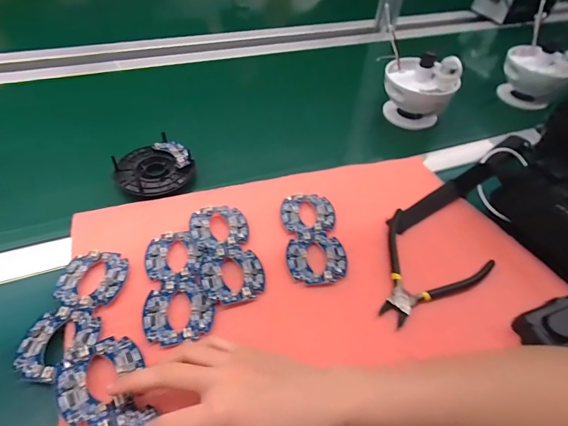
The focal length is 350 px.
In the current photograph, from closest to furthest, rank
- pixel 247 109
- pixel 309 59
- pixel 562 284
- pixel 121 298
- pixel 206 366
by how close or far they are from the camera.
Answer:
pixel 206 366
pixel 121 298
pixel 562 284
pixel 309 59
pixel 247 109

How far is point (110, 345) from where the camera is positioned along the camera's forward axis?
311mm

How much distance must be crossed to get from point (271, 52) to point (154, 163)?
79.3 cm

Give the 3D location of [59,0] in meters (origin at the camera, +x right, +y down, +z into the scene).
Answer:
(-0.806, -0.761, 1.258)

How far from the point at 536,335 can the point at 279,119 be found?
3.462 feet

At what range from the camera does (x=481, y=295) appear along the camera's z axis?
373 mm

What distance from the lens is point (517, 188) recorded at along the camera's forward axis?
469 millimetres

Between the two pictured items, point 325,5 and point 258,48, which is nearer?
point 258,48

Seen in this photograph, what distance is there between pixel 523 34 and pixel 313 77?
1.834ft

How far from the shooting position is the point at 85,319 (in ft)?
1.076

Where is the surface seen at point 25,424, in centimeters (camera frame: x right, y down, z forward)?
(-21.2, 17.3, 28.8)

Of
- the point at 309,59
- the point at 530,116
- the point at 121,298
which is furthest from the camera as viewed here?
the point at 309,59

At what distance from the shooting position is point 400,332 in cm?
34.4

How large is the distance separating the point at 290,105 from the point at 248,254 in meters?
0.920

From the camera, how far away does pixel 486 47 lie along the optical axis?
108.8 centimetres

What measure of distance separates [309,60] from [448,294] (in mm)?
926

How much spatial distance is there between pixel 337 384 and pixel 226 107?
1.122 m

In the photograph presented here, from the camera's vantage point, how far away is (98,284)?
349 mm

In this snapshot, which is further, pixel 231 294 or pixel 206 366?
pixel 231 294

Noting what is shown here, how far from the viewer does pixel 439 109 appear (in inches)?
23.83

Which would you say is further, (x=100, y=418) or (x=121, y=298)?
(x=121, y=298)

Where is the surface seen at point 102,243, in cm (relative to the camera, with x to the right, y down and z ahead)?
(-19.8, 3.4, 38.4)

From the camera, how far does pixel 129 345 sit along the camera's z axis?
0.314 metres
